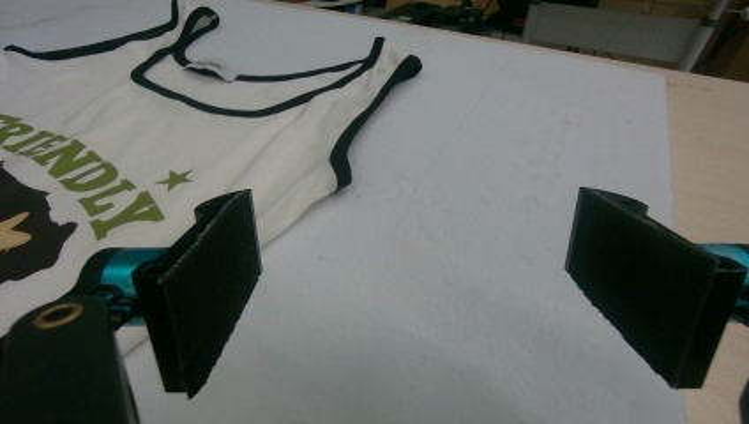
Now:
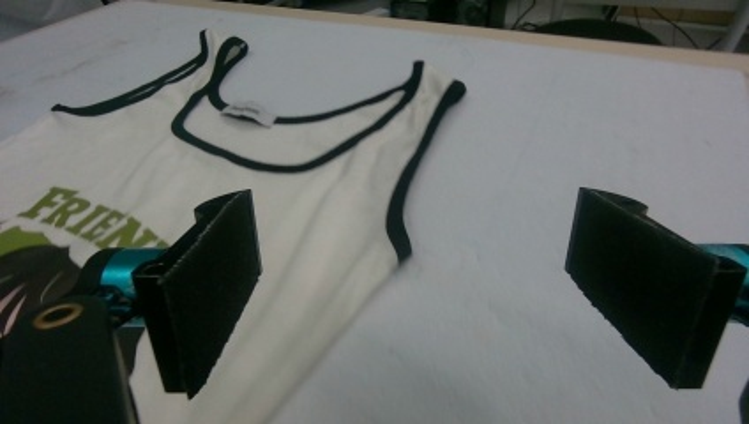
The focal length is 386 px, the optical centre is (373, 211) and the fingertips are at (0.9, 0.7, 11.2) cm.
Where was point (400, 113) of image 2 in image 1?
[357, 78]
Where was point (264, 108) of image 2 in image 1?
[226, 65]
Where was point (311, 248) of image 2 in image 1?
[256, 174]
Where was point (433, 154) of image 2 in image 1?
[383, 111]
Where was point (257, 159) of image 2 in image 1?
[213, 105]
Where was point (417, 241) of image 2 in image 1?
[358, 175]
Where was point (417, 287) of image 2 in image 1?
[354, 211]
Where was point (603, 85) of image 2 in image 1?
[546, 76]
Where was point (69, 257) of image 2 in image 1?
[2, 169]
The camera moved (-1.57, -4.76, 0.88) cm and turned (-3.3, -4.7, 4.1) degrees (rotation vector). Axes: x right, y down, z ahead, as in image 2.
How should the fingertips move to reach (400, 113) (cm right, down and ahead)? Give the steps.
Same point in image 1: (357, 78)
Lens distortion: small
With the camera's turn undone = (357, 78) rotated by (3.3, 4.7, -4.1) degrees = (378, 53)
Parallax in y = 53 - 113 = -60 px
Pixels from centre = 53 - 211 = -158 px
Depth = (focal length * move down - pixels from centre * move ahead) / parallax = (386 * (-4.76) - (-158) * 0.88) / (-60) = (-1837.36 - (-139.04)) / (-60) = -1698.32 / (-60) = 28.3 cm
Right of the camera = (x - centre x) * depth / focal length = (400 - 373) * 28.3 / 386 = 2.0 cm
Down from the camera = (y - centre y) * depth / focal length = (113 - 211) * 28.3 / 386 = -7.2 cm
From the fingertips = (right, down, depth) - fingertips = (2.0, -7.2, 28.3) - (0.9, 0.7, 11.2) = (1.1, -7.9, 17.1) cm
Between the fingers? no
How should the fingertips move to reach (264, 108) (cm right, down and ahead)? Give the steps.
Same point in image 1: (226, 65)
Lens distortion: small
With the camera's turn undone = (226, 65) rotated by (3.3, 4.7, -4.1) degrees = (248, 53)
Parallax in y = 53 - 108 = -55 px
Pixels from centre = 53 - 211 = -158 px
Depth = (focal length * move down - pixels from centre * move ahead) / parallax = (386 * (-4.76) - (-158) * 0.88) / (-55) = (-1837.36 - (-139.04)) / (-55) = -1698.32 / (-55) = 30.9 cm
Right of the camera = (x - centre x) * depth / focal length = (264 - 373) * 30.9 / 386 = -8.7 cm
Down from the camera = (y - centre y) * depth / focal length = (108 - 211) * 30.9 / 386 = -8.2 cm
From the fingertips = (right, down, depth) - fingertips = (-8.7, -8.2, 30.9) - (0.9, 0.7, 11.2) = (-9.6, -8.9, 19.7) cm
Between the fingers? no
